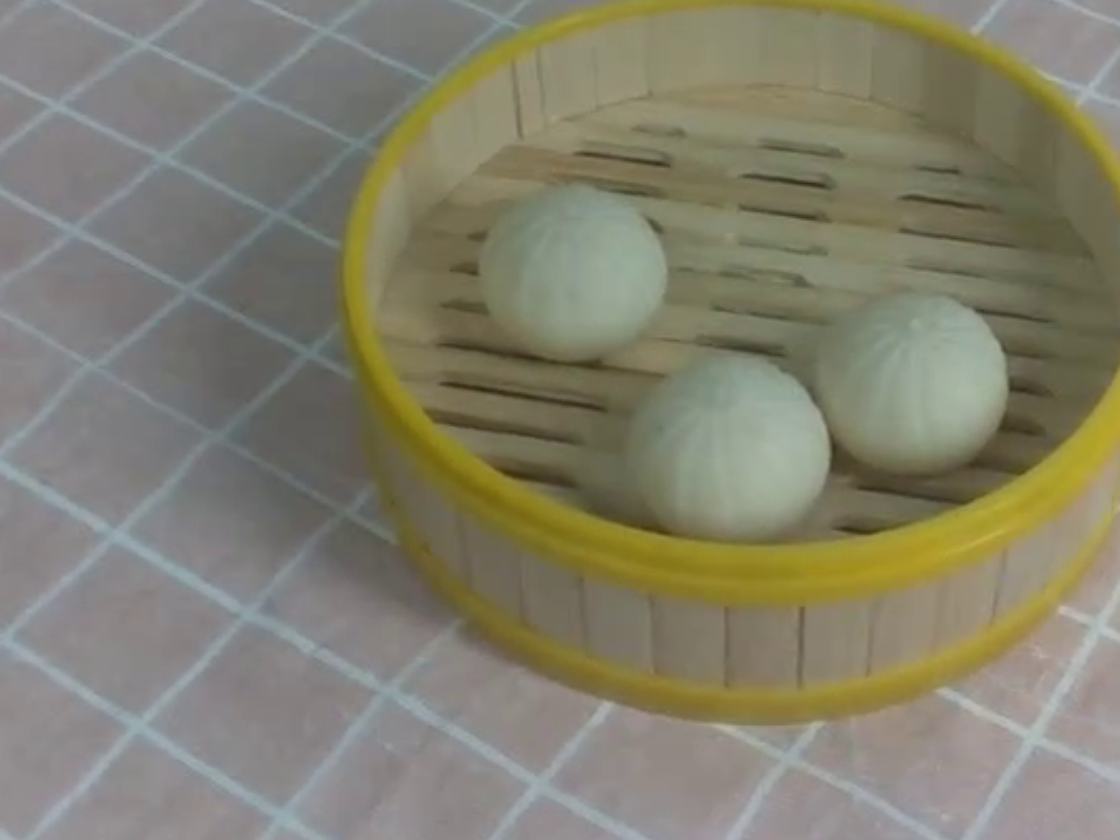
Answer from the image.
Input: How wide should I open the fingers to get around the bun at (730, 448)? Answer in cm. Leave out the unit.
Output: 5.1
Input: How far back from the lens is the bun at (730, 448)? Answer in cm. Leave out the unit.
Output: 46.1
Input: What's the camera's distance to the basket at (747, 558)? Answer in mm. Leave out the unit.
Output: 445
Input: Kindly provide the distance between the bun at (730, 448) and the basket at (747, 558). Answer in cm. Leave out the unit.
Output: 2.9
